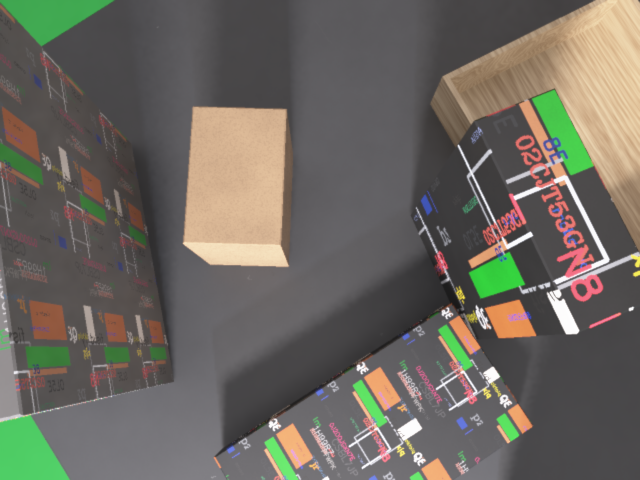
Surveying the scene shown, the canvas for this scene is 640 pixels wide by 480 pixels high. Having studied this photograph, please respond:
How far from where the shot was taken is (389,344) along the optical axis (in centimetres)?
38.1

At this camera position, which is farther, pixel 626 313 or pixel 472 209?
pixel 626 313

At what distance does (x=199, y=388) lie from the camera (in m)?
0.41

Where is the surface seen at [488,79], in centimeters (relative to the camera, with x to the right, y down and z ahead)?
(12.5, -11.9, 44.6)

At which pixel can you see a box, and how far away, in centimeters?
(527, 228), 24.3 centimeters

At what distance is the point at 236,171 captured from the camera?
34.8 centimetres

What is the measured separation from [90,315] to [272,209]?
114 millimetres

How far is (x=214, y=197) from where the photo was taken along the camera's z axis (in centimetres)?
34.5

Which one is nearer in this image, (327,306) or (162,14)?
(327,306)

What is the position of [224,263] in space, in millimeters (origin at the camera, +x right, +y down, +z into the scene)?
(-66, 16, 417)

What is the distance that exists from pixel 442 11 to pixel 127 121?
0.25 meters

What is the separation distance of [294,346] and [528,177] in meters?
0.22

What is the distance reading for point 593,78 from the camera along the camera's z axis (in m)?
0.45

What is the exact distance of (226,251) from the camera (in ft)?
1.20

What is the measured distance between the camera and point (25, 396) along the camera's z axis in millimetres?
206

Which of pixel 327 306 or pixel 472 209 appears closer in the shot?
pixel 472 209

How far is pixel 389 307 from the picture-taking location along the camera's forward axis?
1.375 ft

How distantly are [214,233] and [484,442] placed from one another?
0.21 meters
